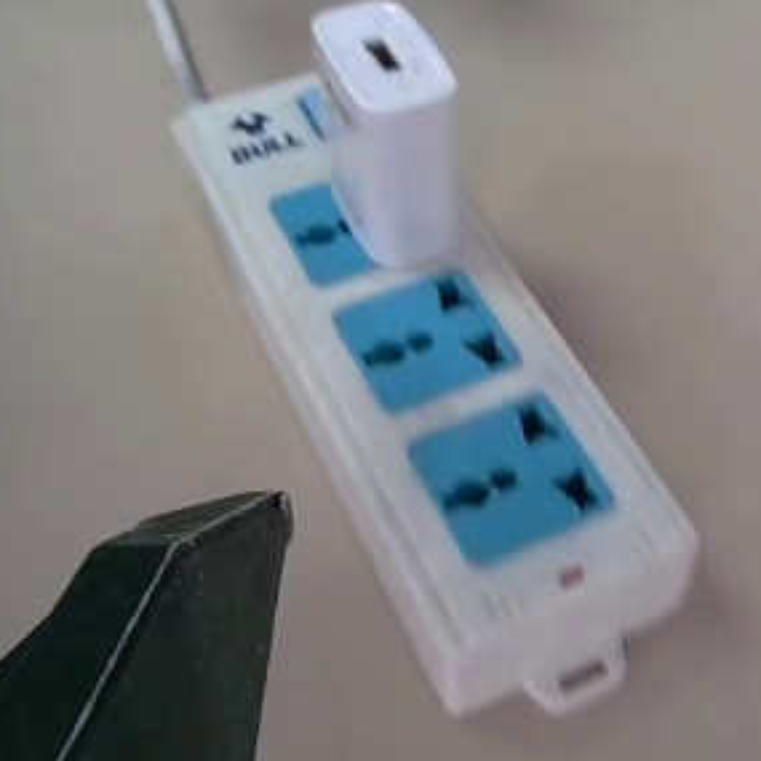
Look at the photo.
Question: Swinging the camera right or left: which one points it more at the power strip?
Answer: Right

Question: The gripper is over the power strip and must go to the white charger. Which way across the image should it move, left or right?
Answer: Left

